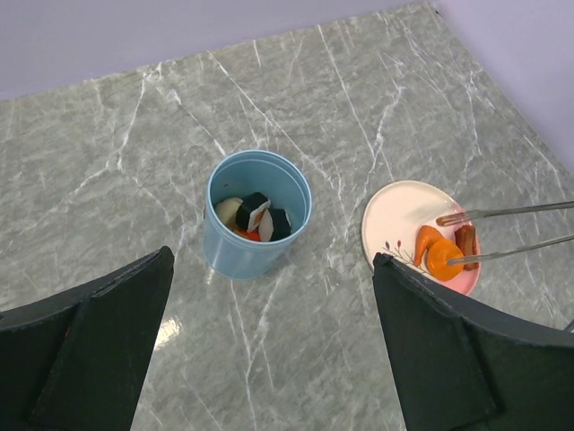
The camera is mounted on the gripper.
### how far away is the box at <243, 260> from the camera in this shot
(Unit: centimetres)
Approx. 39.2cm

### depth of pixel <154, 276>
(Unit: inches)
Approx. 5.1in

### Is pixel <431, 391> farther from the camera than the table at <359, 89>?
Nope

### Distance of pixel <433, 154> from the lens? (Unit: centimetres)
Approx. 64.2cm

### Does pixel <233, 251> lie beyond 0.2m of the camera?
Yep

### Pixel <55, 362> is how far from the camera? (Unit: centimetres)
Approx. 7.5cm

